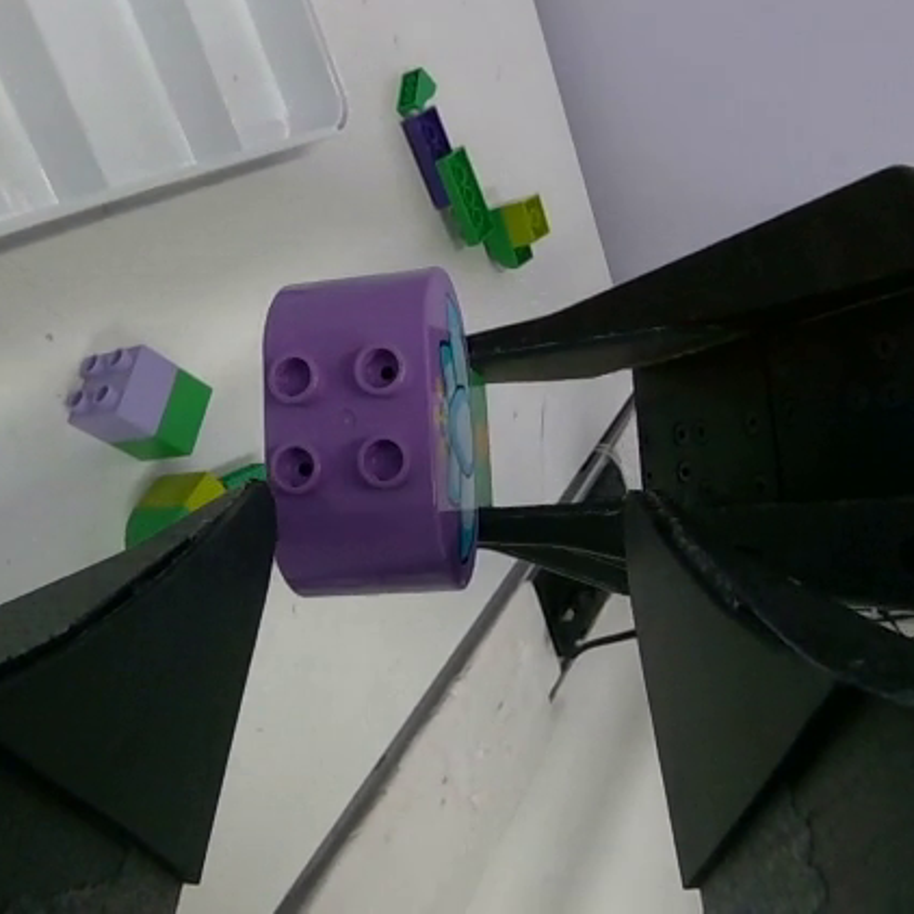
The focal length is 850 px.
Q1. Someone sees this photo directly on a screen. Which half, right or left, should they look at to find the purple brick at [120, 403]?
(a) right (b) left
A1. b

Q2. Does the white tray at [29, 48] come before or after the image centre in a left-to-right scan?
(a) after (b) before
A2. b

